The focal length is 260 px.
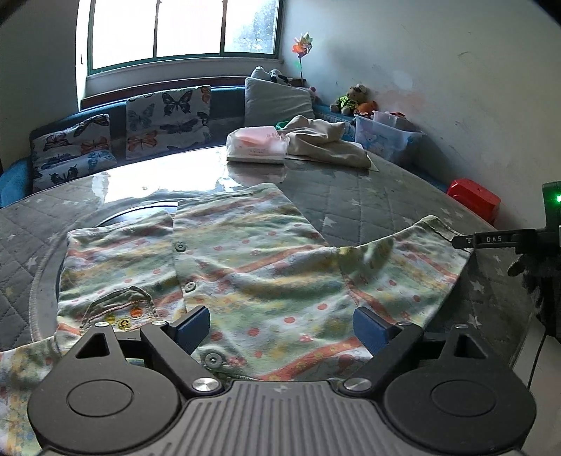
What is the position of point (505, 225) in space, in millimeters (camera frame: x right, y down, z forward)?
(1353, -136, 1153)

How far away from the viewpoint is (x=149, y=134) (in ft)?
4.780

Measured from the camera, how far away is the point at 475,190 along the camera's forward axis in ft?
3.619

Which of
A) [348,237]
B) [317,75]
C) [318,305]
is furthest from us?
[317,75]

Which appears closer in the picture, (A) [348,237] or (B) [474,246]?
(B) [474,246]

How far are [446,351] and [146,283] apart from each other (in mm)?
266

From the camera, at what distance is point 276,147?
507mm

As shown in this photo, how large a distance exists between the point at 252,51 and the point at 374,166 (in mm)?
2671

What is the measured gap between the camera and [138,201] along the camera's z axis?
0.379 meters

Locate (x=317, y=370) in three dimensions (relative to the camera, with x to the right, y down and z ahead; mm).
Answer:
(26, 94, 183)

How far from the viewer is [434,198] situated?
1.594ft

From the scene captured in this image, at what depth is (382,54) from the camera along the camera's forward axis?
1472 millimetres

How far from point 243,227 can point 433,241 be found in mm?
279

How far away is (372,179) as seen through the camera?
520 millimetres

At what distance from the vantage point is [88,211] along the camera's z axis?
1.143 feet

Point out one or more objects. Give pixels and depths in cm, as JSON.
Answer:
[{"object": "crumpled beige garment", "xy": [325, 143], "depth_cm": 59.0}, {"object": "grey quilted table", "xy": [368, 196], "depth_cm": 45.1}]

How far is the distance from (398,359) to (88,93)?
2685 mm

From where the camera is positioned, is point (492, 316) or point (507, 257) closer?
point (492, 316)
